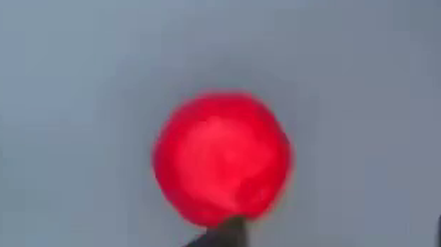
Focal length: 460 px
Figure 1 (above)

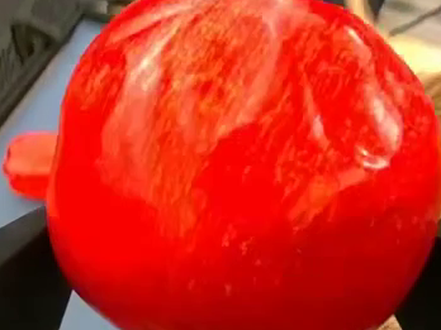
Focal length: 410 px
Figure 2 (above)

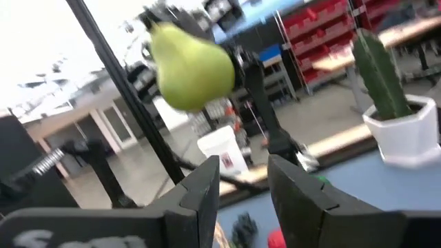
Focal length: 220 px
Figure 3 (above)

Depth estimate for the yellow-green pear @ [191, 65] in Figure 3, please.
20.4cm
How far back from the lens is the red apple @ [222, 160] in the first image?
19.9cm
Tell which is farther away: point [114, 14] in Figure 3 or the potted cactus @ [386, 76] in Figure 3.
Point [114, 14] in Figure 3
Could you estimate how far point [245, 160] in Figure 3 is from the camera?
291.2cm
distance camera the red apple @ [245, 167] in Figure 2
6.4cm
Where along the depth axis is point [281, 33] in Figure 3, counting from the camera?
436.5cm
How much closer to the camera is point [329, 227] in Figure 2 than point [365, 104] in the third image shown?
280.8cm
